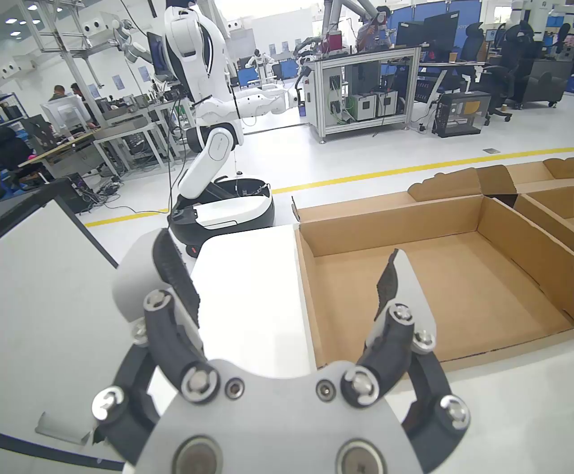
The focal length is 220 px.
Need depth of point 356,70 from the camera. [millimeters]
Point 356,70 sits about 2693 mm away.

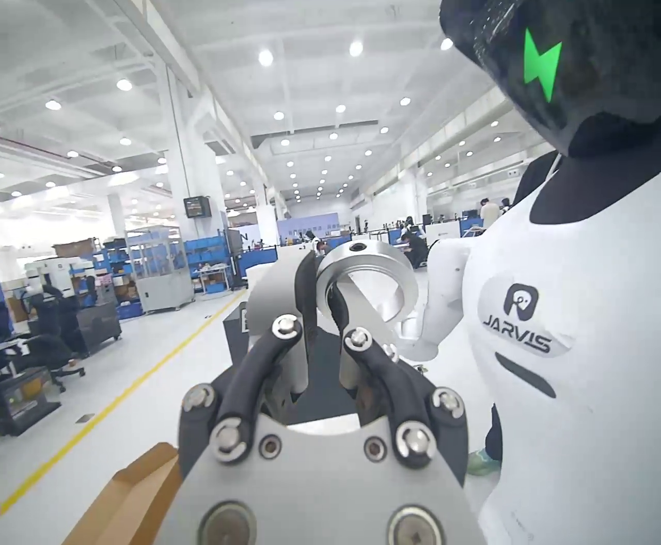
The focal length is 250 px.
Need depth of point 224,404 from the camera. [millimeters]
Point 224,404 sits about 67 mm away.

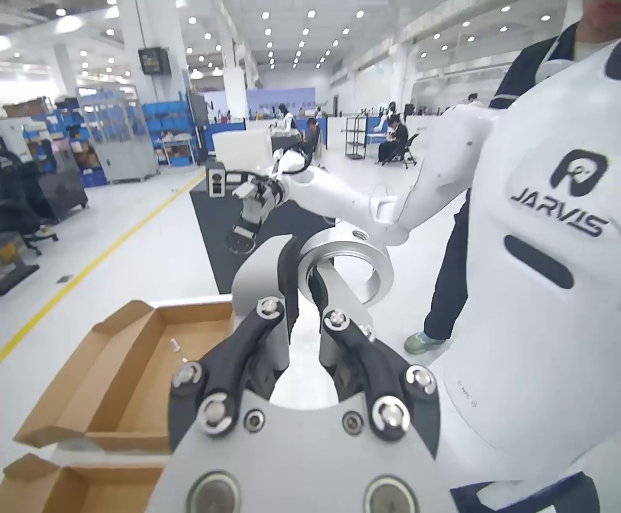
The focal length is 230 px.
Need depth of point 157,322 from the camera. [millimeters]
Point 157,322 sits about 611 mm away.

